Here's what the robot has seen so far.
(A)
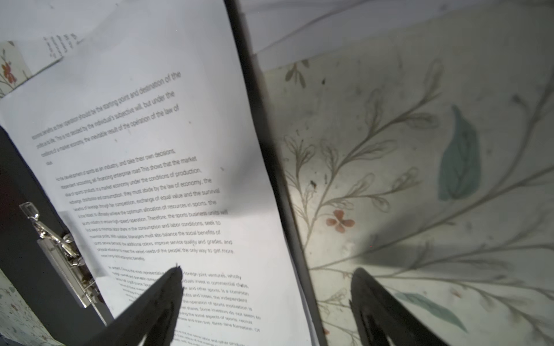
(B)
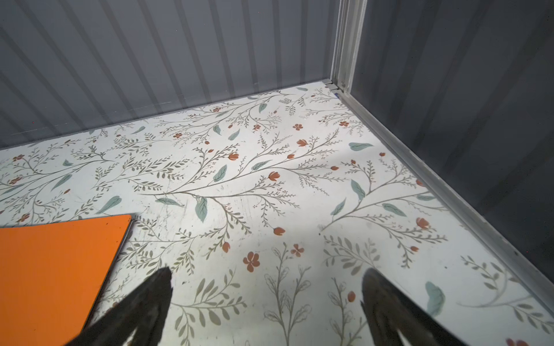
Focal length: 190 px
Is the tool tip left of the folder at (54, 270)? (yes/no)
no
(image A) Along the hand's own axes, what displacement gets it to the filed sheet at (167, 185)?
6.3 centimeters to the left, 2.2 centimeters up and 4.8 centimeters forward
